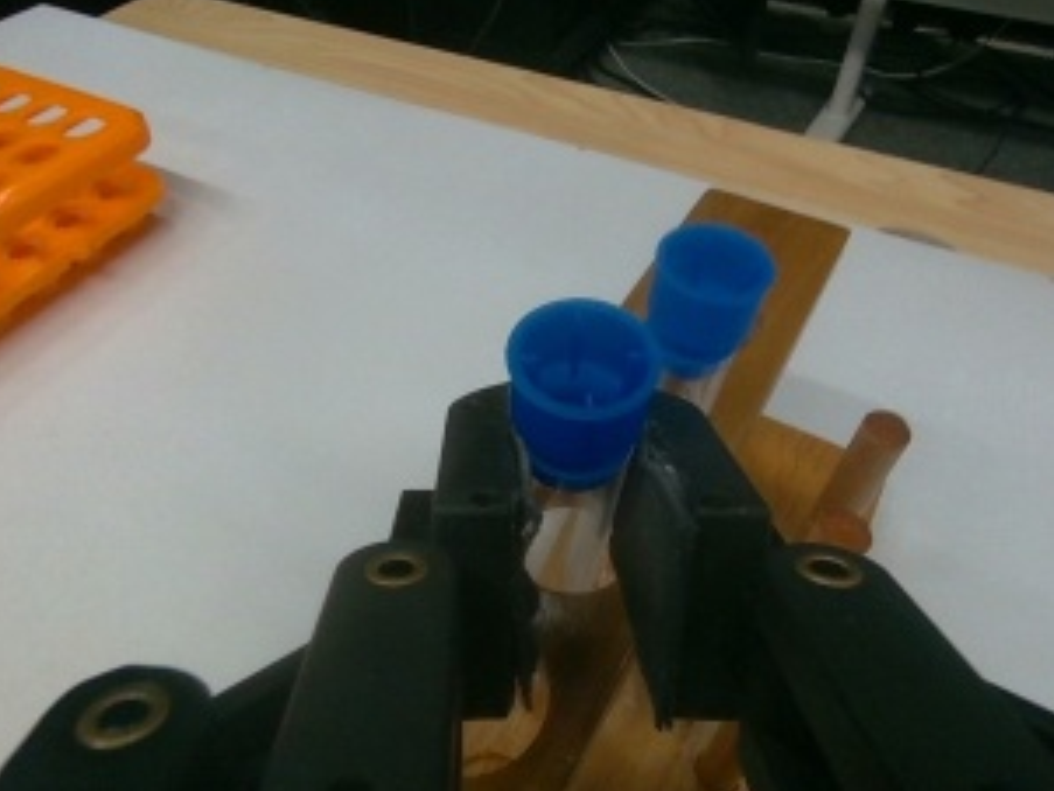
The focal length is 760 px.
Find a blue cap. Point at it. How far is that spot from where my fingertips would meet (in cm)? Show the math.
Where the fingertips would meet: pixel (552, 456), depth ≈ 11.2 cm
Blue cap: pixel (712, 264), depth ≈ 8.8 cm
Ahead = object depth - fingertip depth = 8.8 - 11.2 = -2.4 cm
Right of the fingertips ≈ 1.7 cm
Down from the fingertips ≈ -2.4 cm
Total distance = √(ahead² + right² + down²) = √((-2.4)² + 1.7² + (-2.4)²) = 3.8 cm
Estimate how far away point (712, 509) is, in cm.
7.3
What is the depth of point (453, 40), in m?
1.464
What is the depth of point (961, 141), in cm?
152.1
